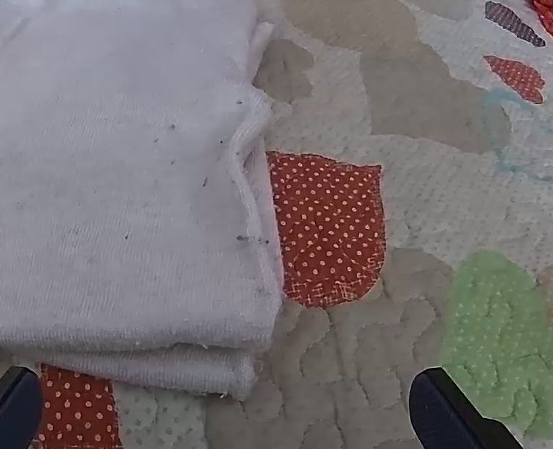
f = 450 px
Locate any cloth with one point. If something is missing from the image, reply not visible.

(x=57, y=174)

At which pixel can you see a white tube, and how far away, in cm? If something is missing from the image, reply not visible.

not visible

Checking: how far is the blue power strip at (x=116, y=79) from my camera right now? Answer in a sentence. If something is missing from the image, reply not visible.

not visible

